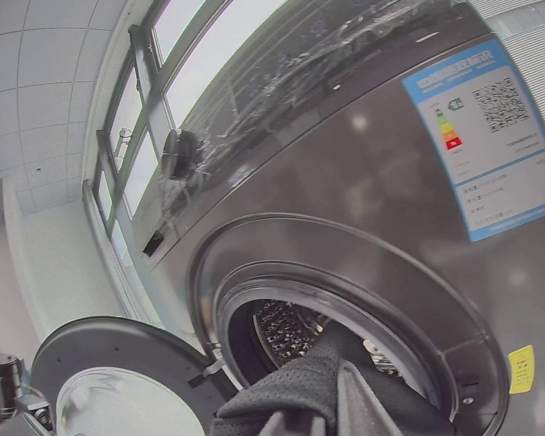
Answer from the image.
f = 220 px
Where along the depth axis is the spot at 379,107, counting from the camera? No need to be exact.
12 cm
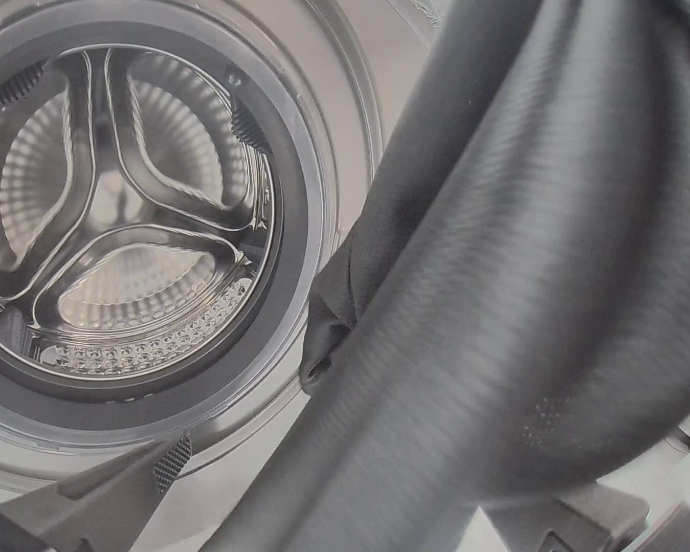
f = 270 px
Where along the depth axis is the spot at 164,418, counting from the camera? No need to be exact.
18 cm
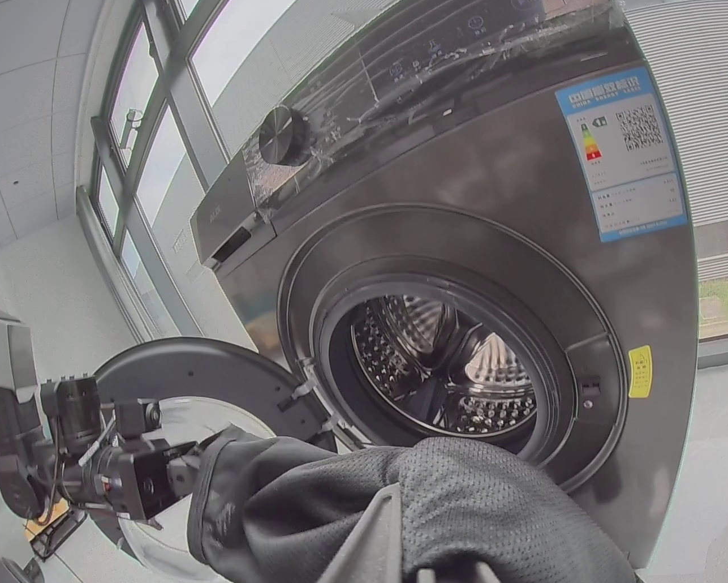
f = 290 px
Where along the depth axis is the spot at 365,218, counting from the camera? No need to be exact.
28 cm
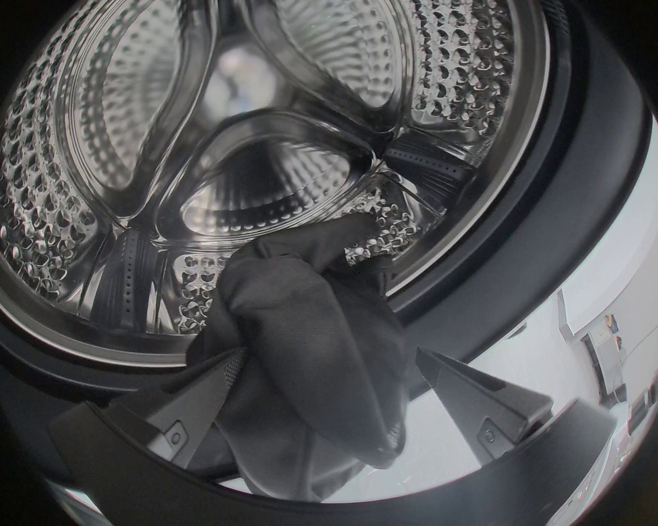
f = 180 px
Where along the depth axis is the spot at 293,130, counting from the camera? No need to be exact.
20 cm
